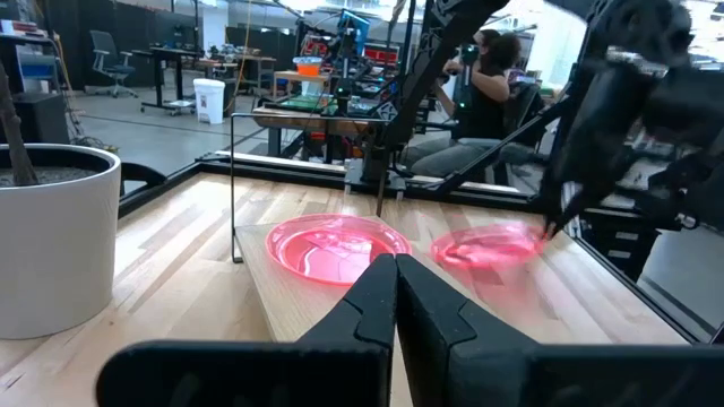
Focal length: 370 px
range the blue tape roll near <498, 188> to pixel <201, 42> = Not visible.
Euclidean distance pixel <179, 232> to the lifted plate near <488, 244> = 455 mm.
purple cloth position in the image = Purple cloth not found.
